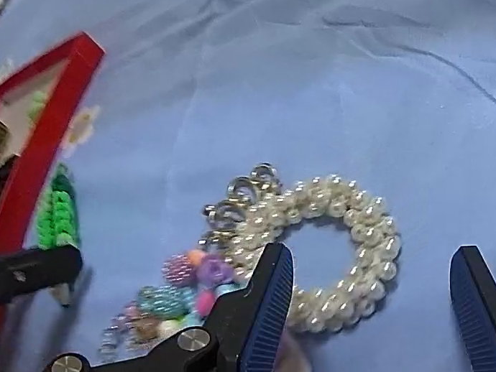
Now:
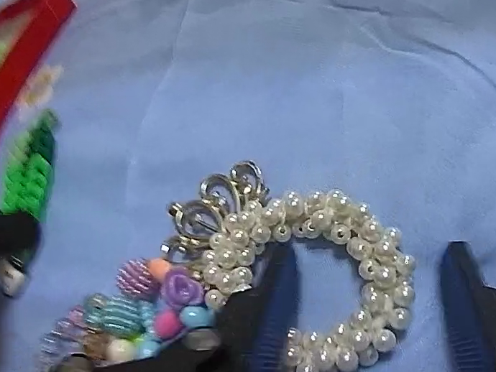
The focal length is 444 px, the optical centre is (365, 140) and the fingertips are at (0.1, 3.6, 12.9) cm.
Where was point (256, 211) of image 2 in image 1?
[271, 200]
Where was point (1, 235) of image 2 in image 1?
[46, 267]
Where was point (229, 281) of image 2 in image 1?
[252, 258]
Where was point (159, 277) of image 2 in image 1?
[197, 264]
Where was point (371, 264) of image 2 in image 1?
[360, 228]
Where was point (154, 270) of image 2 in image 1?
[193, 259]
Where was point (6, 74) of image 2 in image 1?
[48, 119]
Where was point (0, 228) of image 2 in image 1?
[43, 261]
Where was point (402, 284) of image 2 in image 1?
[386, 241]
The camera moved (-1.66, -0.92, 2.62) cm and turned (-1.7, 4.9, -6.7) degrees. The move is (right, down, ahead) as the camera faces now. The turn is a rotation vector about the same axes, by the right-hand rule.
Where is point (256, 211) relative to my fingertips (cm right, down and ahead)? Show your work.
Same point in image 1: (271, 200)
Lens distortion: small
Corrected for the turn = (271, 200) rotated by (1.7, -4.9, 6.7) degrees = (225, 174)
Disparity in y = 174 - 211 = -37 px
Pixels from centre = 174 - 140 = 34 px
Depth = (focal length × move down - pixels from centre × move ahead) / disparity = (444 × (-0.92) - 34 × 2.62) / (-37) = (-408.48 - 89.08) / (-37) = -497.56 / (-37) = 13.4 cm
Right of the camera = (x - centre x) × depth / focal length = (256 - 365) × 13.4 / 444 = -3.3 cm
Down from the camera = (y - centre y) × depth / focal length = (211 - 140) × 13.4 / 444 = 2.1 cm
Offset = (right, down, depth) - fingertips = (-3.3, 2.1, 13.4) - (0.1, 3.6, 12.9) = (-3.4, -1.5, 0.5) cm
Between the fingers? maybe
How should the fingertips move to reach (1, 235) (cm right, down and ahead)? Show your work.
Same point in image 1: (46, 267)
Lens distortion: too large to triangulate
Depth ≈ 13.9 cm
Right of the camera ≈ -15.6 cm
Down from the camera ≈ 4.0 cm
Offset = (right, down, depth) - fingertips = (-15.6, 4.0, 13.9) - (0.1, 3.6, 12.9) = (-15.7, 0.4, 1.0) cm
Between the fingers? no
